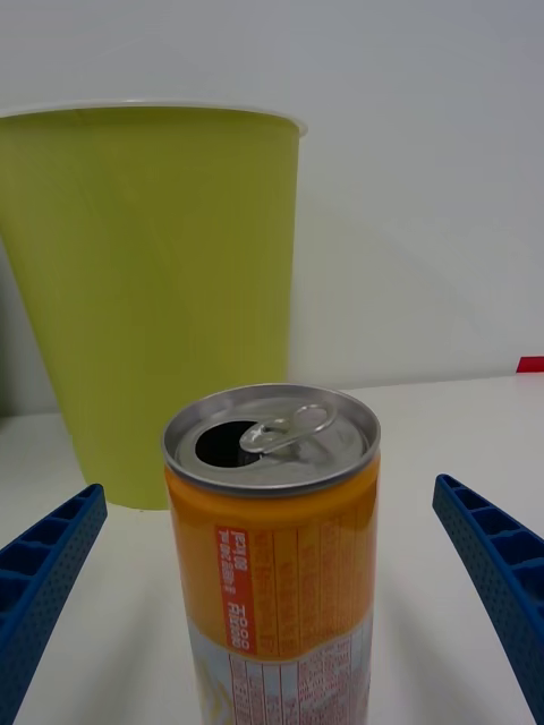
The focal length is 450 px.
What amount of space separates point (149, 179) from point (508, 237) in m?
0.36

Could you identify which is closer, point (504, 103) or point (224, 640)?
point (224, 640)

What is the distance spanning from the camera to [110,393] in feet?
0.84

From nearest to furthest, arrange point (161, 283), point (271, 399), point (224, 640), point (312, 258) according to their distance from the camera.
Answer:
point (224, 640) → point (271, 399) → point (161, 283) → point (312, 258)

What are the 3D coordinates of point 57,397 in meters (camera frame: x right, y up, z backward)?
(-0.141, -0.022, -0.293)

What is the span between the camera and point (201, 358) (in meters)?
0.25

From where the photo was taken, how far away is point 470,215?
415 millimetres

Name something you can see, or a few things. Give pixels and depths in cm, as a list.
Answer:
- light green bin (159, 284): 22.7 cm

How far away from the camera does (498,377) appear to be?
0.48 m

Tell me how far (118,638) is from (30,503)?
143 mm

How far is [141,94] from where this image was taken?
0.36 meters

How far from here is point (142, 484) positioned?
11.10 inches

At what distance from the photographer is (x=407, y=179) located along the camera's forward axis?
398 mm

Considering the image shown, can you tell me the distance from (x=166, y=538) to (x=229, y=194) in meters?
0.20

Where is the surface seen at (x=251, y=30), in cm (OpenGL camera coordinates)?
(-1.5, 26.4, -34.8)

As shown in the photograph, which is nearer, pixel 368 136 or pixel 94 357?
pixel 94 357

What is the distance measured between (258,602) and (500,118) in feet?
1.46

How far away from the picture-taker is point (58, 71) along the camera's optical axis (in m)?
0.35
